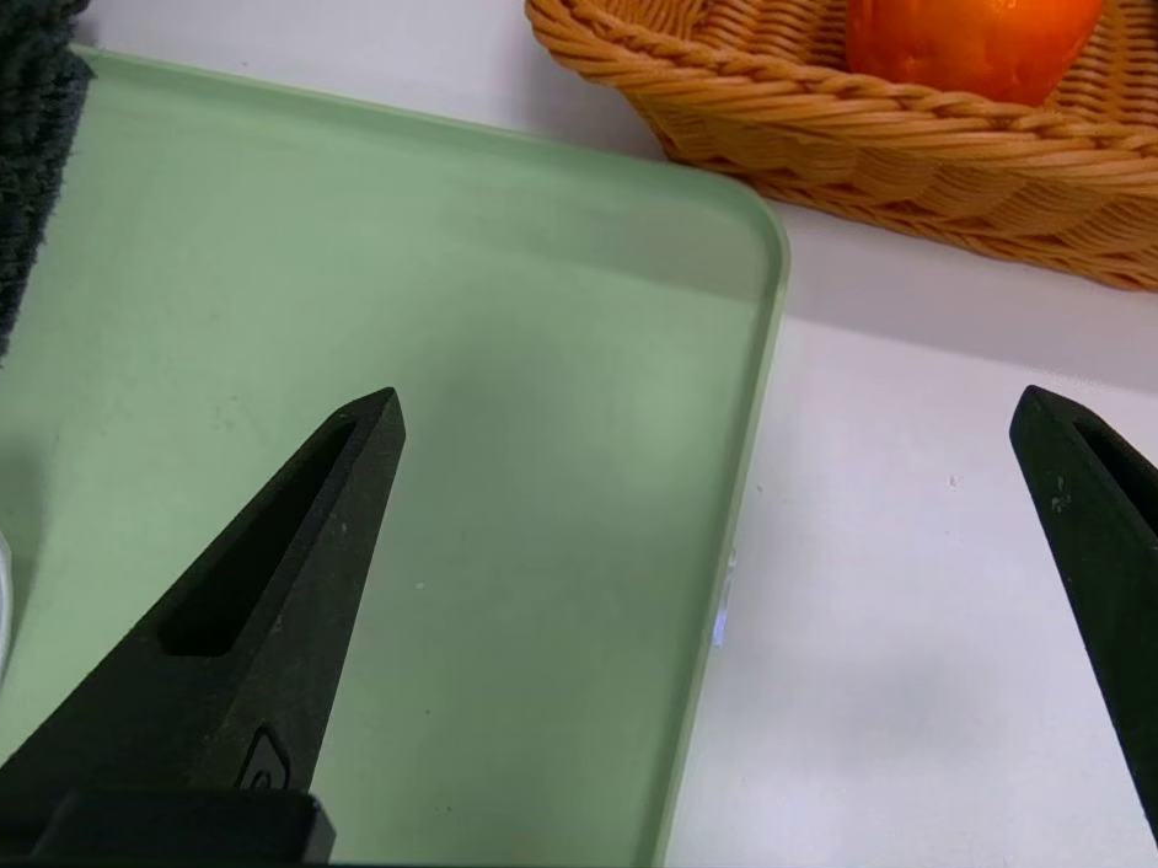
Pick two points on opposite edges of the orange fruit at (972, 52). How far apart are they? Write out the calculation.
Real size: about 6.8 cm
Edge pixels: (847, 52), (1081, 52)
Size in pixels = 1081 - 847 = 234 px
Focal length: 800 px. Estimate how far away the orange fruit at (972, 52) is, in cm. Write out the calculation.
Depth = focal length * real size / size in pixels = 800 * 6.8 / 234 = 23.2 cm
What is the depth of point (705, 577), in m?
0.24
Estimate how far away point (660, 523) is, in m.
0.25
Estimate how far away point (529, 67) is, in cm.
31.2
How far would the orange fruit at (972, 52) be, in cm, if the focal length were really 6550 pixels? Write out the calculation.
Depth = focal length * real size / size in pixels = 6550 * 6.8 / 234 = 190.3 cm
